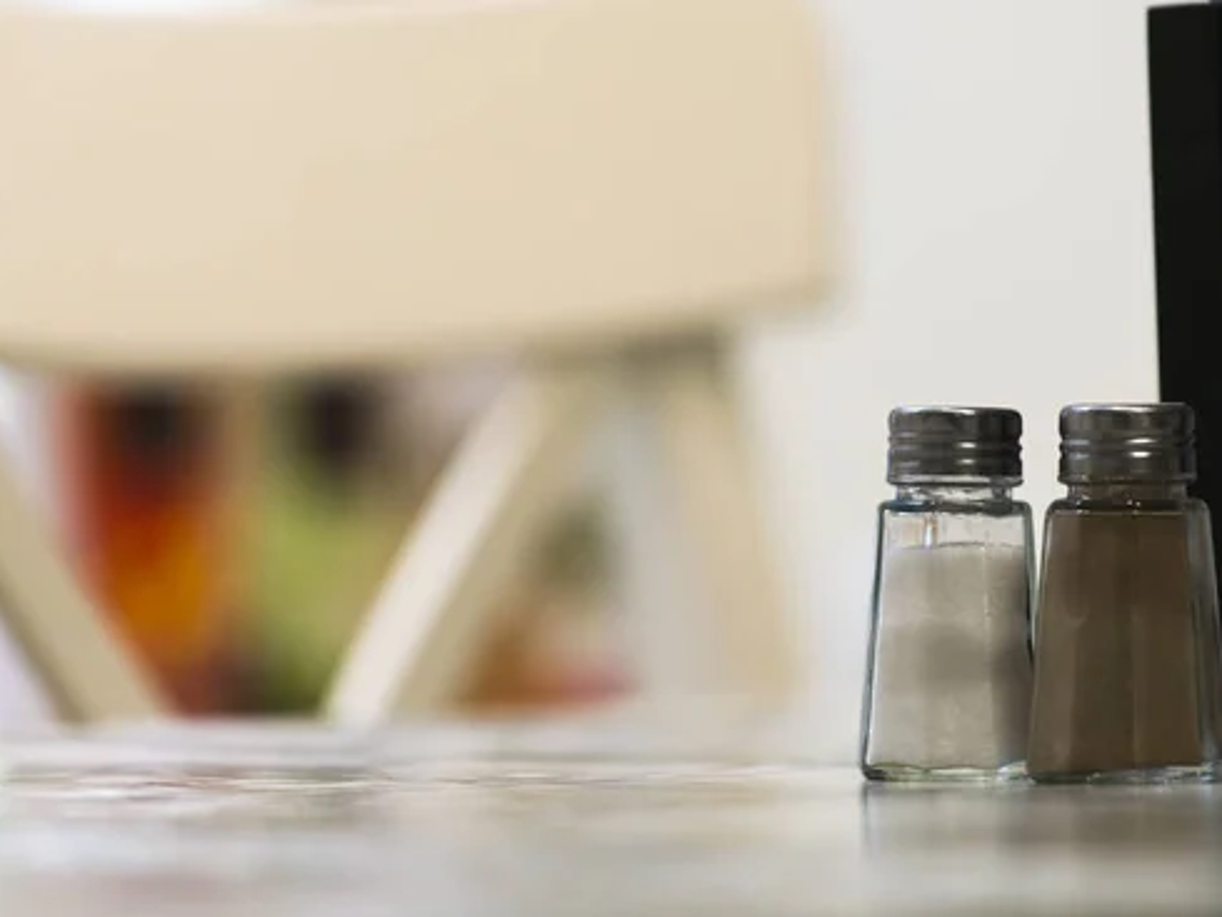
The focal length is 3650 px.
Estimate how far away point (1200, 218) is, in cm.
100.1
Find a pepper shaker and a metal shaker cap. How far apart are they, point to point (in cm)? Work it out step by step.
Pepper shaker: pixel (1128, 608), depth ~ 94.4 cm
Metal shaker cap: pixel (953, 446), depth ~ 97.3 cm
Gap in the image plane ~ 6.0 cm
Depth gap = 97.3 - 94.4 = 2.9 cm
Total distance = sqrt(gap in the image plane**2 + depth gap**2) = sqrt(6.0**2 + 2.9**2) = 6.7 cm
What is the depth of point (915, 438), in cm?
97.4
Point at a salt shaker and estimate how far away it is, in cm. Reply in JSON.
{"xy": [950, 600], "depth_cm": 97.8}
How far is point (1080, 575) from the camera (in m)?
0.952
